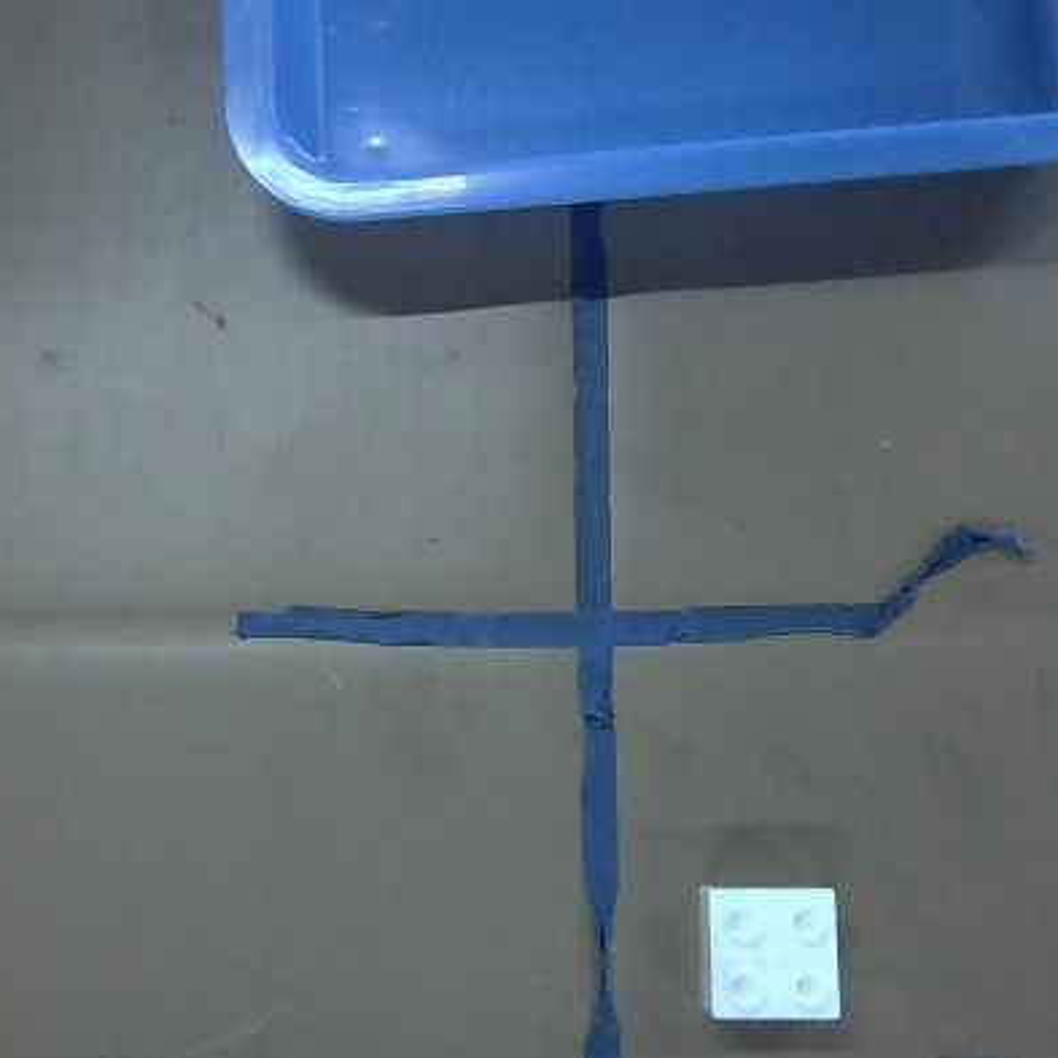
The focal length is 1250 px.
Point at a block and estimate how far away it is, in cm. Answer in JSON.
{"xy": [771, 940], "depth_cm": 31.7}
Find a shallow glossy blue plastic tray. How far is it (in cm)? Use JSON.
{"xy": [370, 106], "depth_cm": 38.0}
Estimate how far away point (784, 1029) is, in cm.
33.1
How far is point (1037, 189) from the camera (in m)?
0.359
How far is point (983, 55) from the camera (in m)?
0.366
